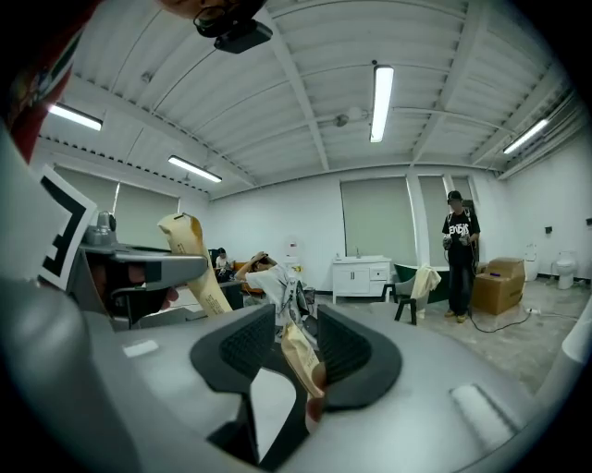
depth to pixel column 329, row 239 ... 113.6 inches
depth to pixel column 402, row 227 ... 99.1 inches
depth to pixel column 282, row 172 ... 124.0 inches
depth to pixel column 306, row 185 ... 123.0 inches
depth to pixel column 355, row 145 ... 86.7 inches
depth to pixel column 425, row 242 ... 88.4 inches
